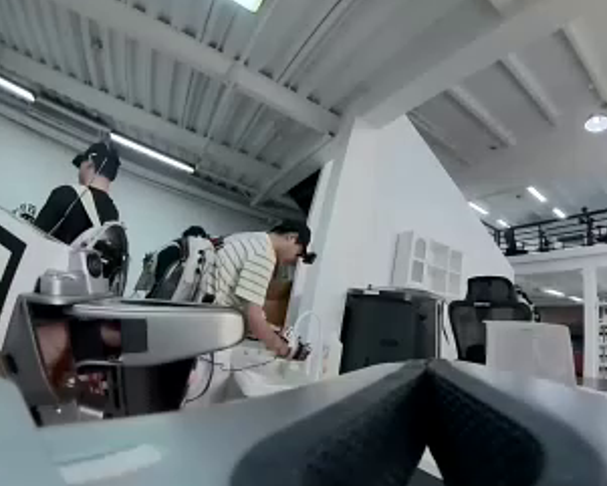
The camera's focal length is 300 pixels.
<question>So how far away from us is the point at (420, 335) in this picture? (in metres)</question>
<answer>About 1.856 metres</answer>
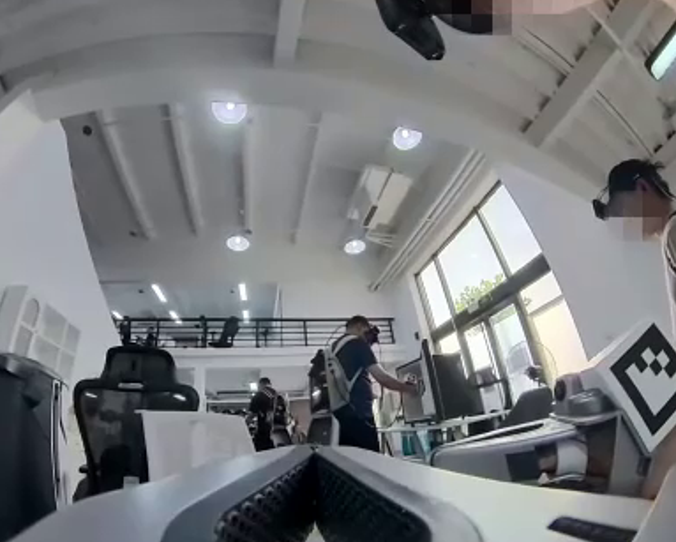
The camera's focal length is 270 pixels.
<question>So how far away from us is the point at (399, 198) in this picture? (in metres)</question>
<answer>About 5.838 metres</answer>
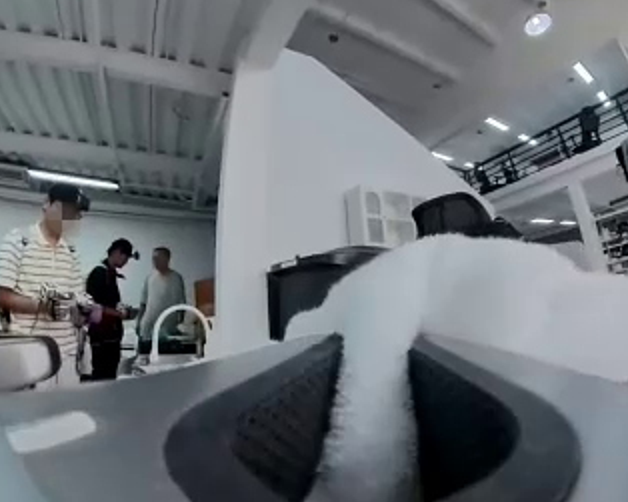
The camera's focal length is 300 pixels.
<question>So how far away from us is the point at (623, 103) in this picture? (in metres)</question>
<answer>About 3.149 metres</answer>
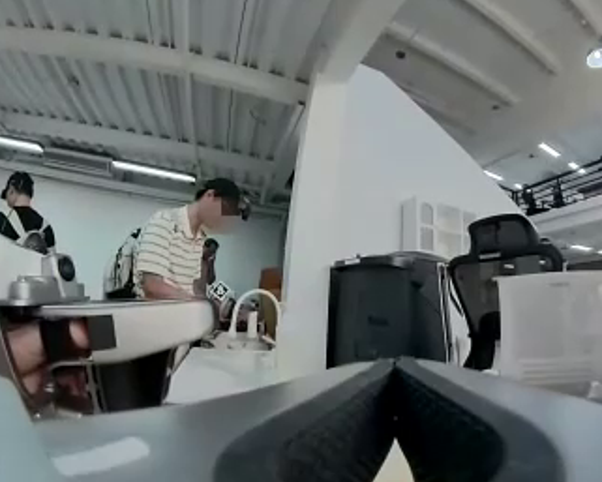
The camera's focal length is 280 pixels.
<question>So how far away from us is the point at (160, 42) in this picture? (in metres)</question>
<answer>About 2.114 metres</answer>
